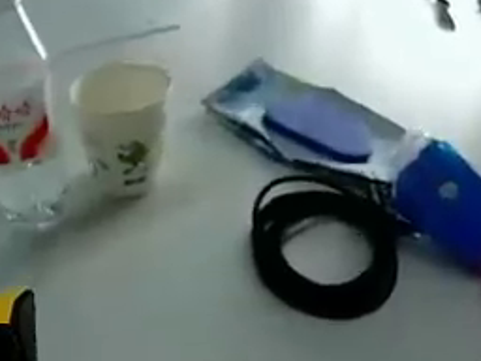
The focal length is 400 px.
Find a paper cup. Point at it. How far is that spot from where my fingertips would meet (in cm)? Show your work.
Where the fingertips would meet: at (241, 278), depth ≈ 12.4 cm
Paper cup: at (121, 98), depth ≈ 28.8 cm
Ahead = object depth - fingertip depth = 28.8 - 12.4 = 16.4 cm
Right of the fingertips ≈ -9.3 cm
Down from the fingertips ≈ -7.0 cm
Straight-line distance = √(ahead² + right² + down²) = √(16.4² + (-9.3)² + (-7.0)²) = 20.1 cm
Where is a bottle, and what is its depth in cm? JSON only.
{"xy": [15, 140], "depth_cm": 20.1}
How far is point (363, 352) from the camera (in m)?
0.205
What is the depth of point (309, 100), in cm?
42.5
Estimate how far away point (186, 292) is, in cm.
23.0
